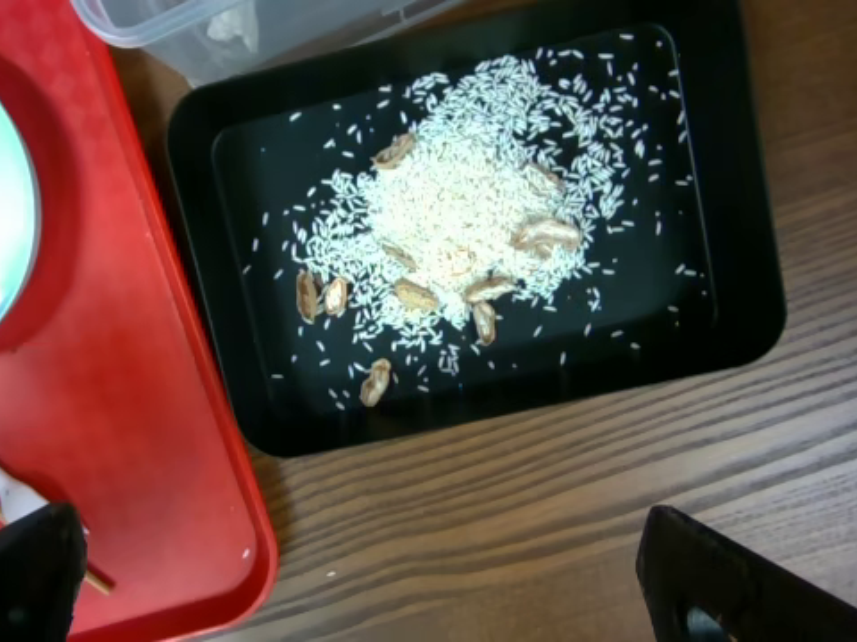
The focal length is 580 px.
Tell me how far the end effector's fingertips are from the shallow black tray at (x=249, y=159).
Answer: Measured at the fingertips, my distance to the shallow black tray at (x=249, y=159) is 0.257 m.
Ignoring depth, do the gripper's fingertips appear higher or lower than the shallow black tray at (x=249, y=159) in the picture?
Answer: The gripper's fingertips are lower in the picture.
